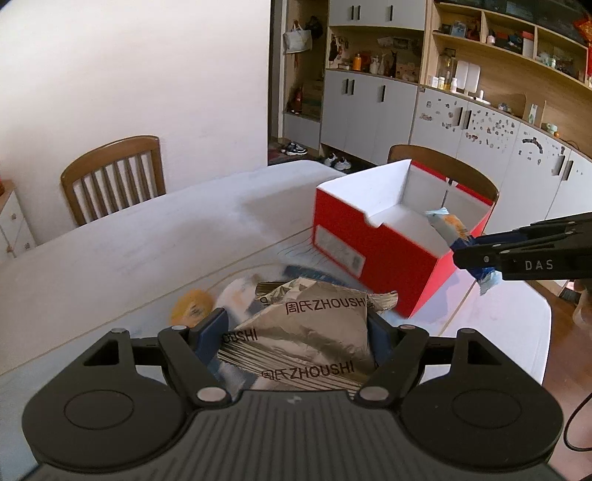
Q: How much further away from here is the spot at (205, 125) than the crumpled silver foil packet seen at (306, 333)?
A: 3.4 feet.
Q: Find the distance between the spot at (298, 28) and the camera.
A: 7.7 feet.
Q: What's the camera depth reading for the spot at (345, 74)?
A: 7.1 feet.
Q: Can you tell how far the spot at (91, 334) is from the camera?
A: 1.0 feet.
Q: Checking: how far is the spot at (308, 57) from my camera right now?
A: 8.2 feet.
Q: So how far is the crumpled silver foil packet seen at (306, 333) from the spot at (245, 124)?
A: 4.5 feet.
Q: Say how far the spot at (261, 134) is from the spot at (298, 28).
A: 6.8 feet.
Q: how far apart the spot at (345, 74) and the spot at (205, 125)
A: 5.5 feet.
